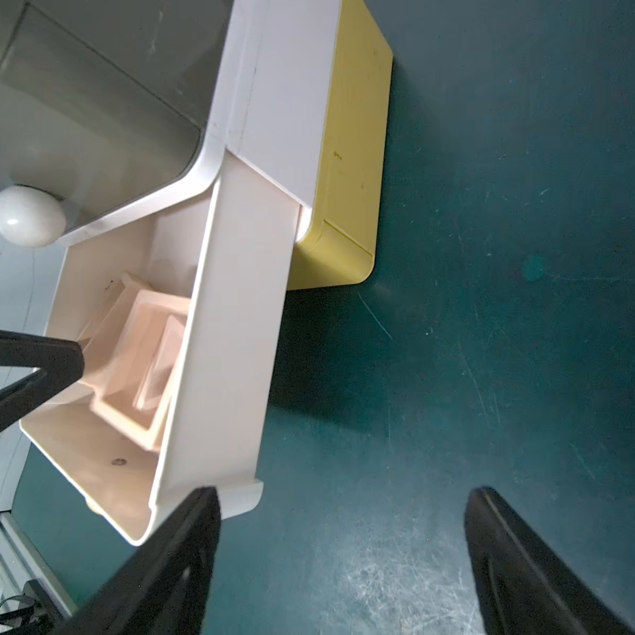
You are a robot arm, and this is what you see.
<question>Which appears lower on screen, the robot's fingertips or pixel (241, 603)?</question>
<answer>Pixel (241, 603) is lower in the camera image.</answer>
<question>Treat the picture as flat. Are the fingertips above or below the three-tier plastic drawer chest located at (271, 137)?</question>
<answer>In the picture, the fingertips are below the three-tier plastic drawer chest located at (271, 137).</answer>
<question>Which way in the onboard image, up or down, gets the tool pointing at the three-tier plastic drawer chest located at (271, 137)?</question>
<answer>Up, in the camera frame.</answer>
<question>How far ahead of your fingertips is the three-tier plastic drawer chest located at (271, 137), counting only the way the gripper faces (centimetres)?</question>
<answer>13.8 cm forward.</answer>
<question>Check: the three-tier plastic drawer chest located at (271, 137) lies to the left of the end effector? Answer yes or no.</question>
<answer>yes</answer>
